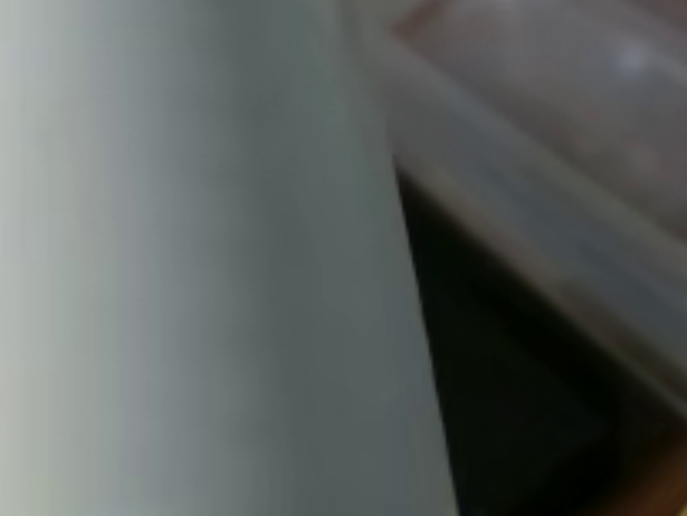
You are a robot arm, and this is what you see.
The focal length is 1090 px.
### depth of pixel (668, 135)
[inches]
The camera is separated from pixel (668, 135) by 21.6 inches.

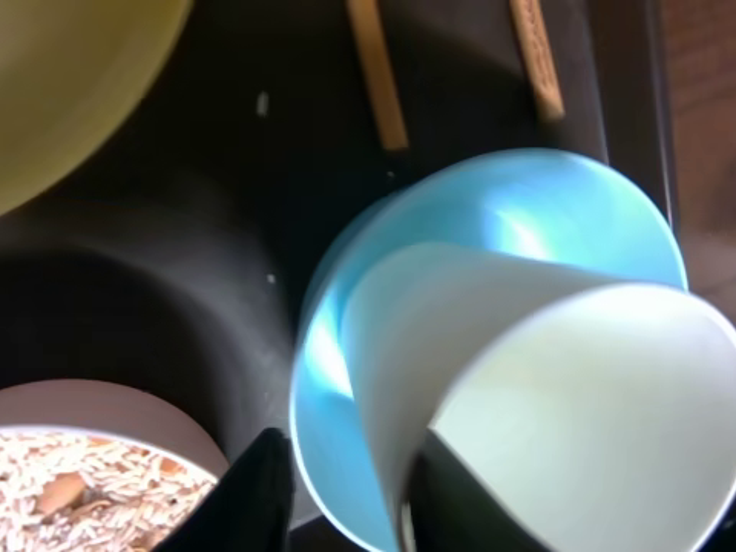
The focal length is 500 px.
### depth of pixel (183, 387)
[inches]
The camera is separated from pixel (183, 387) by 6.1 inches.

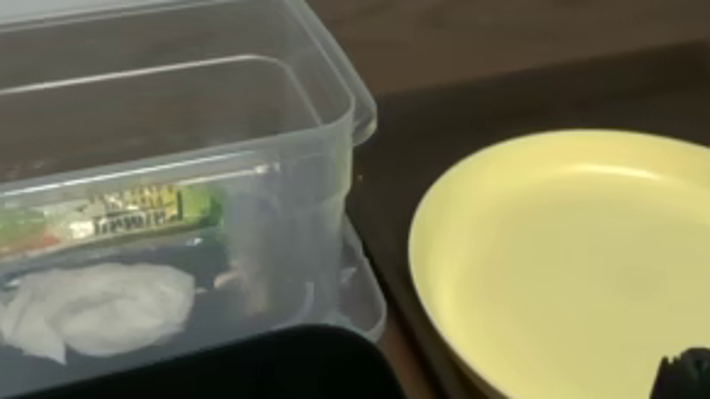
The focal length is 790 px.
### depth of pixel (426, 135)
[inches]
The camera is separated from pixel (426, 135) by 16.9 inches.

